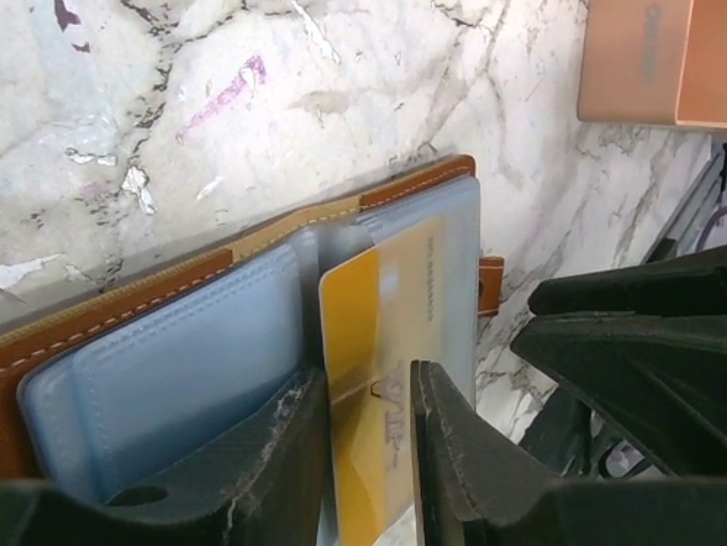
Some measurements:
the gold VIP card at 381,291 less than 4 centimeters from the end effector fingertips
yes
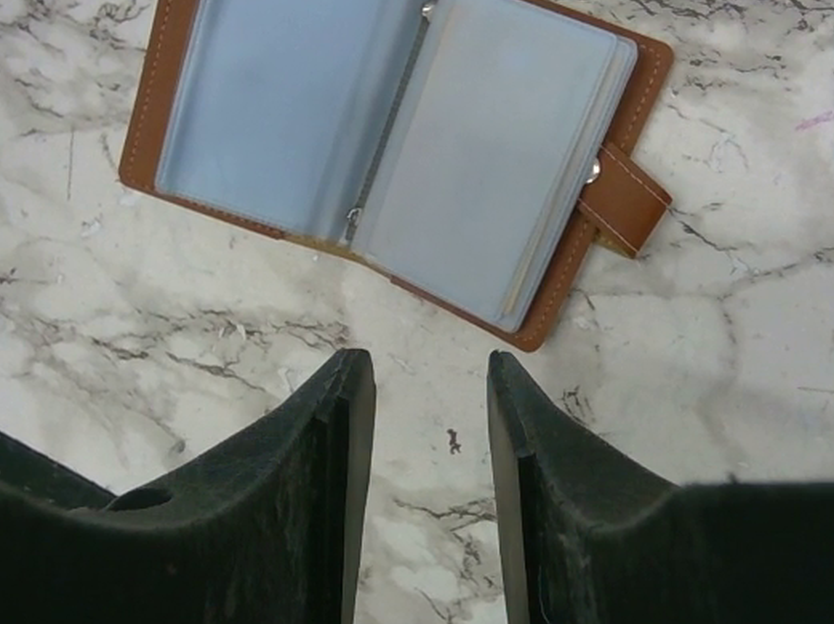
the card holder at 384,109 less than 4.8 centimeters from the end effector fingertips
no
